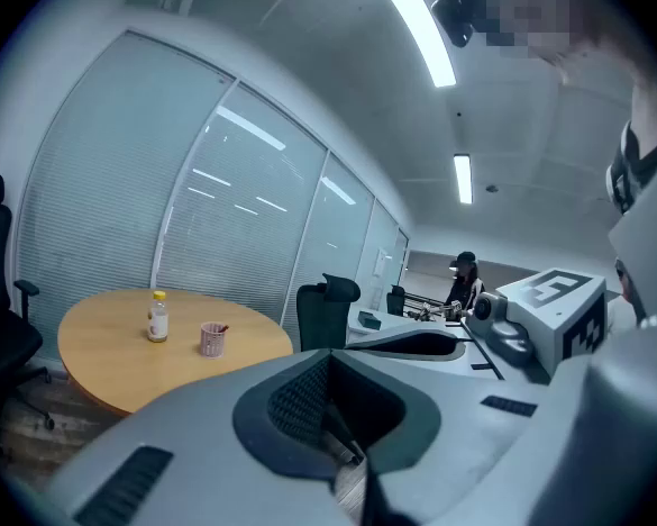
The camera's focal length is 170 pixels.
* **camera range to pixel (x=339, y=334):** 44.5 inches
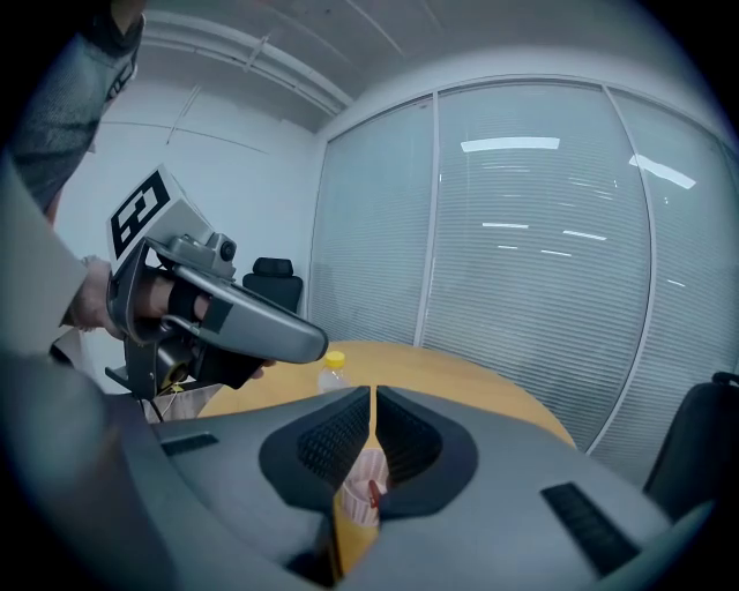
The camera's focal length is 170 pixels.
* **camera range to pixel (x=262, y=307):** 3.7 inches
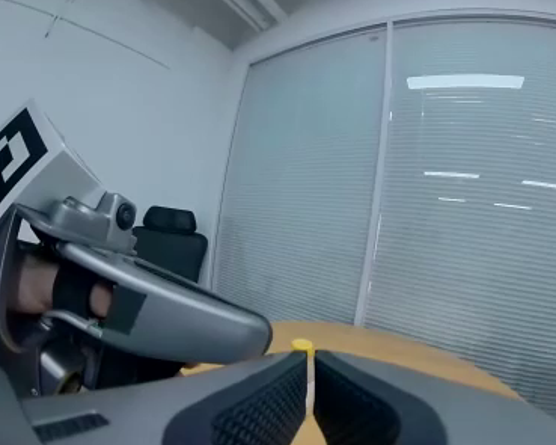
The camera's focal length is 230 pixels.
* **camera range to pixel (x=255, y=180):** 56.8 inches
